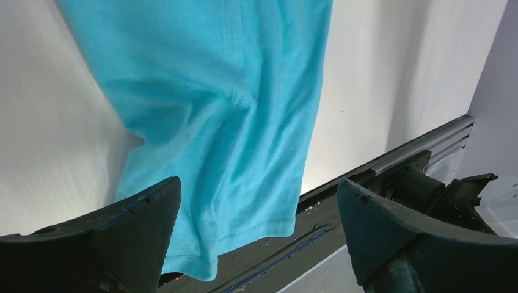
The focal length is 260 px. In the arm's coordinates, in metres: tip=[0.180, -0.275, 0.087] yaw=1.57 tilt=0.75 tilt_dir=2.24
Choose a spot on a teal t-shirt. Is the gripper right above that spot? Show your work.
Teal t-shirt: at (232, 122)
Spot straight below the gripper: (198, 135)
Error right in the image ≈ 0.028 m
Error up in the image ≈ 0.007 m
Image right, in the arm's axes = (cos(yaw), sin(yaw)) = (cos(1.57), sin(1.57)) = (0.001, 1.000)
Image up, in the arm's axes = (-sin(yaw), cos(yaw)) = (-1.000, 0.001)
Move = error right · image right + error up · image up = 0.028 · (0.001, 1.000) + 0.007 · (-1.000, 0.001) = (-0.007, 0.028) m
Target = tip + move = (0.180, -0.275) + (-0.007, 0.028) = (0.173, -0.247) m
Length of the move = √((-0.007)² + 0.028²) = 0.029 m
Lined up (within 0.02 m)? 0.029 ≥ 0.02, so no
